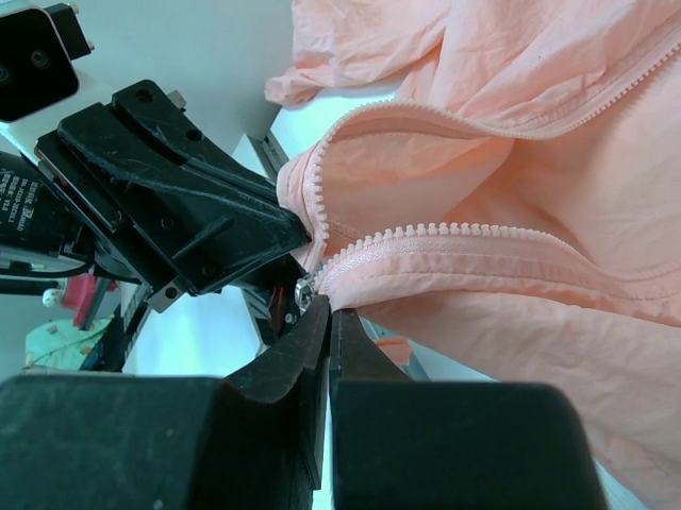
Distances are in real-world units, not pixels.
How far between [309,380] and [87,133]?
16.9 cm

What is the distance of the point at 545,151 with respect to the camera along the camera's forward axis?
274 millimetres

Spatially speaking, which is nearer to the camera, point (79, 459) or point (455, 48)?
point (79, 459)

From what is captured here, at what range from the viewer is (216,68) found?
598mm

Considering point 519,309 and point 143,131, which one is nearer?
point 519,309

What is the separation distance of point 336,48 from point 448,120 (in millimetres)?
299

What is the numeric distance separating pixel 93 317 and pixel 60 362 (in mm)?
595

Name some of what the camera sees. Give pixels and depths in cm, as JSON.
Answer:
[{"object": "zipper", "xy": [458, 231], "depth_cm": 14.9}]

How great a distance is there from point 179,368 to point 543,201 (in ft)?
2.006

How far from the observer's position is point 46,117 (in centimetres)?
19.6

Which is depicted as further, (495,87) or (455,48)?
(455,48)

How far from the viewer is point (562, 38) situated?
0.259 m

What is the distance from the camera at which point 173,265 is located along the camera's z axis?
0.199m

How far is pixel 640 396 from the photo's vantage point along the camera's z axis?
0.174 meters

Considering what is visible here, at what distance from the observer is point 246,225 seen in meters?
0.176

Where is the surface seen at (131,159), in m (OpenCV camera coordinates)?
(-0.096, -0.040, 0.181)

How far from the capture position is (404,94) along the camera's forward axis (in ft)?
1.314

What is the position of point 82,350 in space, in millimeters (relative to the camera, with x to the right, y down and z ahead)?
(-1114, 410, 1721)
